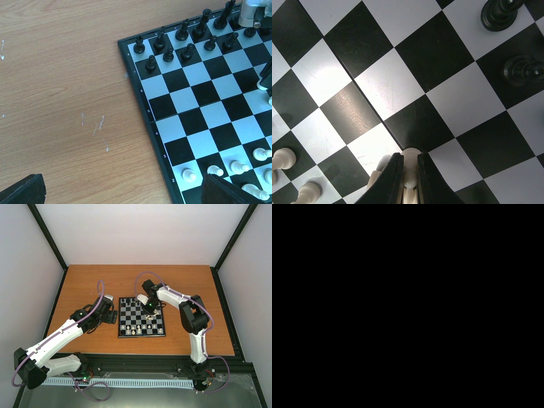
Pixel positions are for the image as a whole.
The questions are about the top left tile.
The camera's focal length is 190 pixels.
1. How deep is the board located at <162, 160> relative to the fingertips, in the gripper's pointing direction? Roughly is fine. Don't use digits.
five inches
2. L/R offset to the board located at <162, 160> from the tips? Roughly is fine. Don't use digits.
two inches right
